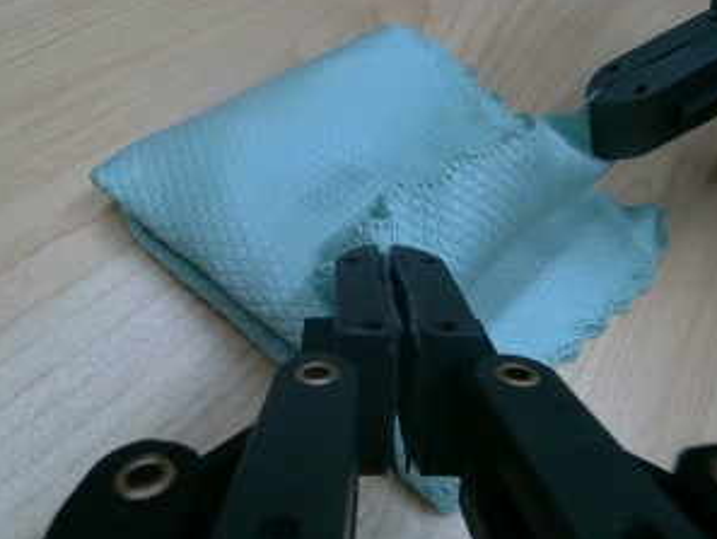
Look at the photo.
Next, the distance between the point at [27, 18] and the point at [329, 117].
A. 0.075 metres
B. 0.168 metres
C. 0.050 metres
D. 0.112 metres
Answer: D. 0.112 metres
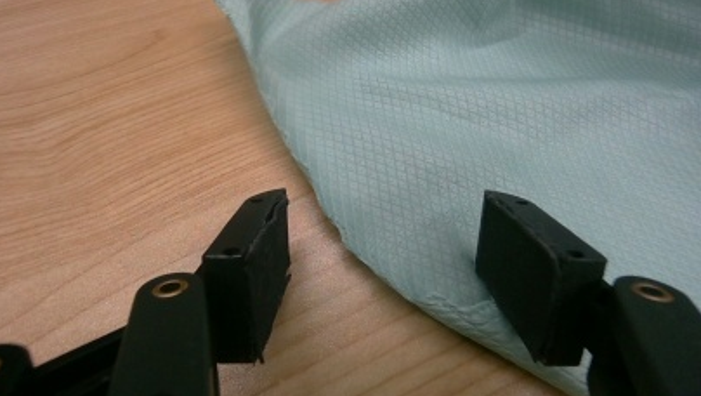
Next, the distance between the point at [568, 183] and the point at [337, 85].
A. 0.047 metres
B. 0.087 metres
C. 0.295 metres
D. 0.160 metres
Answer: B. 0.087 metres
